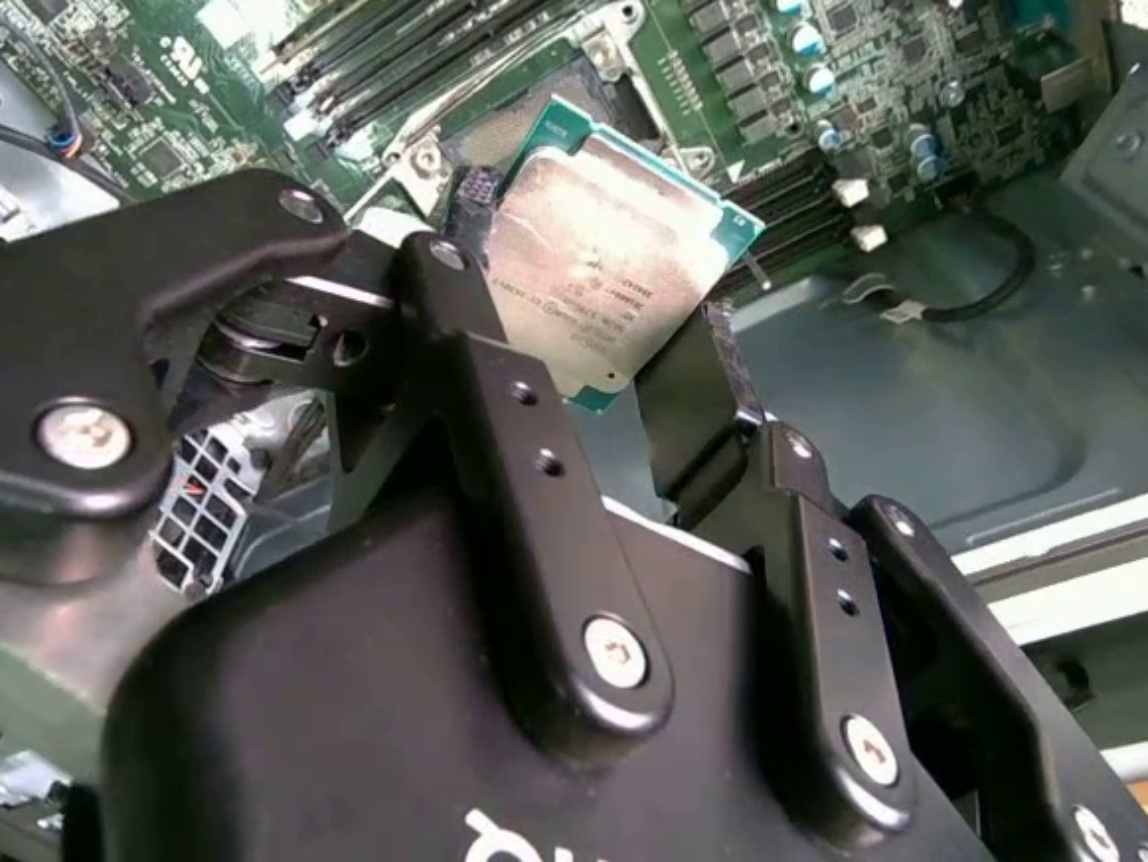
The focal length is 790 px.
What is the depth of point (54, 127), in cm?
26.6
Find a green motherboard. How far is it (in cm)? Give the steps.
Pixel: (309, 46)
Edges: (66, 68), (1067, 68)
Span in pixels = 1067 - 66 = 1001 px
Physical span ≈ 32.4 cm
Distance from the camera = focal length · physical span / span in pixels = 790 · 32.4 / 1001 = 25.6 cm
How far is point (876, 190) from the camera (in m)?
0.280
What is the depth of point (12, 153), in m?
0.299
